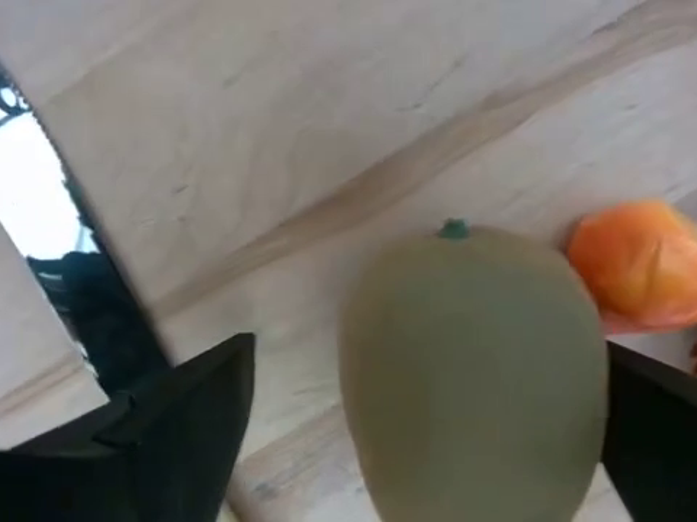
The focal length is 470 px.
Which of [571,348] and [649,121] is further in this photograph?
[649,121]

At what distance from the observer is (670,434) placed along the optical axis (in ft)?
0.235

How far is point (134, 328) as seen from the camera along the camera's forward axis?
0.109 m

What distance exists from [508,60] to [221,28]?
62mm

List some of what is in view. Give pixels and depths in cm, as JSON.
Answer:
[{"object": "tan-green oval fruit", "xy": [478, 361], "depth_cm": 7.7}]

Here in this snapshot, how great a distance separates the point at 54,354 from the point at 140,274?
0.028 meters

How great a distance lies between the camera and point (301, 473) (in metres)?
0.125

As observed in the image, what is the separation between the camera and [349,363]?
3.63 inches

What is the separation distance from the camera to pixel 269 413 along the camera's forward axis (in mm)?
120

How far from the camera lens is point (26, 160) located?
99mm

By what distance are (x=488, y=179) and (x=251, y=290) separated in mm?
62

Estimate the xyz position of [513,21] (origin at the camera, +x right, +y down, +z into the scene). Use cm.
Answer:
(3.6, -5.2, 10.1)

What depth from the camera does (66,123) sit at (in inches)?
3.92

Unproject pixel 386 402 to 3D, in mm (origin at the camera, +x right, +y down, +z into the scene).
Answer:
(7, 25, 83)

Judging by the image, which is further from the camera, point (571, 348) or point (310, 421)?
point (310, 421)

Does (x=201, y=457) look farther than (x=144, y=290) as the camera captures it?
No

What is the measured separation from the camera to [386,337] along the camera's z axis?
0.276ft

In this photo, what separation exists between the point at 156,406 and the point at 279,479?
0.221 ft
